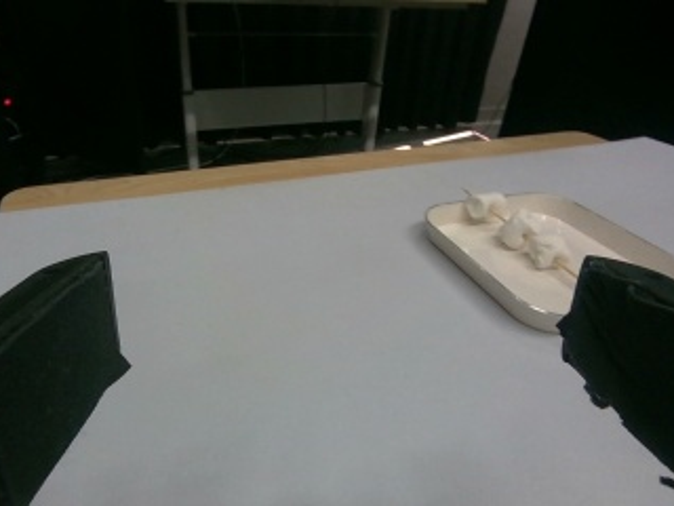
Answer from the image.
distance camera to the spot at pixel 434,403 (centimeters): 23.9
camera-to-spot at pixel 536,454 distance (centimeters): 21.9
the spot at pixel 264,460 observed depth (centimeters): 20.1
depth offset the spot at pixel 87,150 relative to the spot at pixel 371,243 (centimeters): 127.0
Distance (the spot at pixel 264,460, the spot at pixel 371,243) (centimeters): 20.3
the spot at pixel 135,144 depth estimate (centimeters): 153.9
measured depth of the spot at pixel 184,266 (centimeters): 31.8
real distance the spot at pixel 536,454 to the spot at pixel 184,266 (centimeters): 23.9
